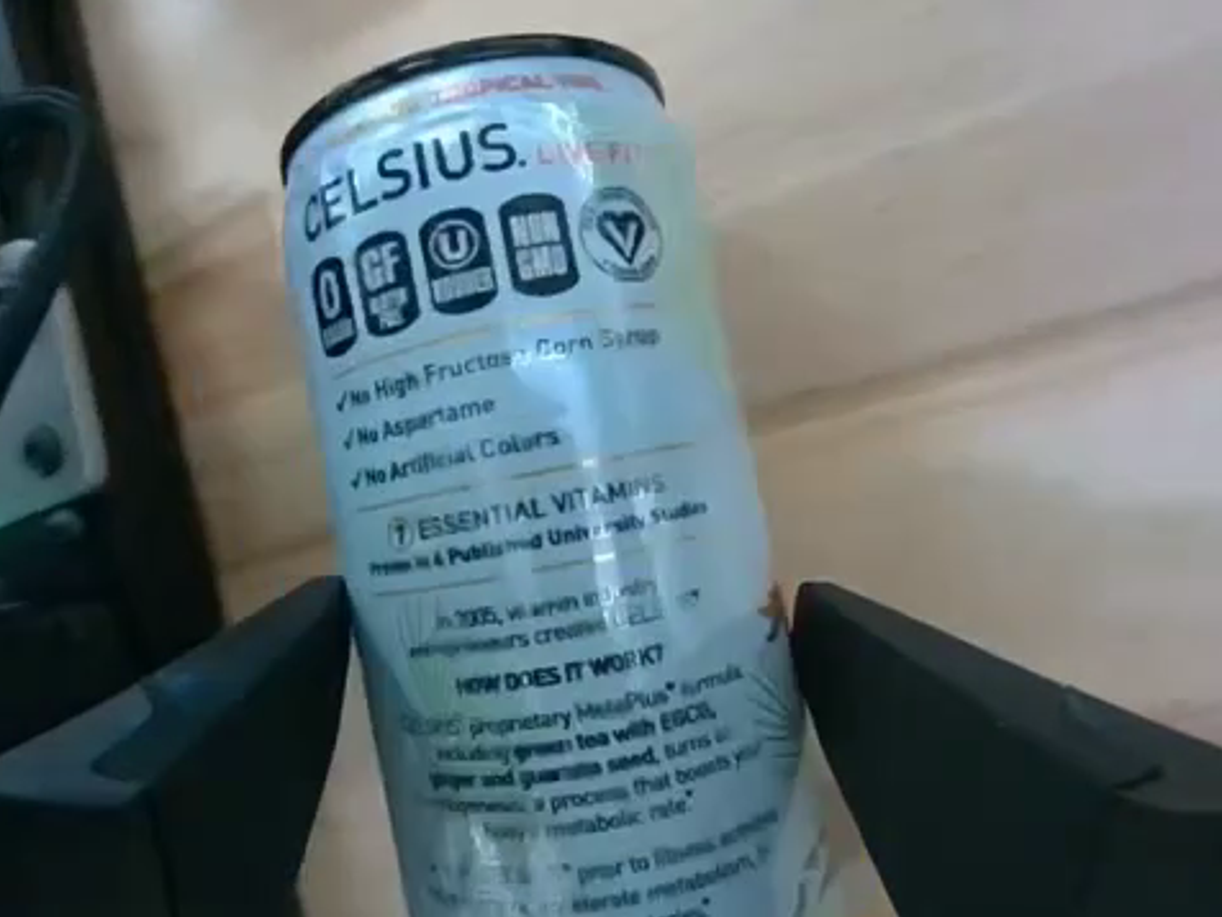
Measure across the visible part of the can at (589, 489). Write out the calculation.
Actual size ~ 4.8 cm
Edges: (340, 537), (751, 459)
Size in pixels = sqrt((751 - 340)**2 + (537 - 459)**2) = 418 px
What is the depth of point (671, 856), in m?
0.08
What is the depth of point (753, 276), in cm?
13.2
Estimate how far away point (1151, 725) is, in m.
0.07
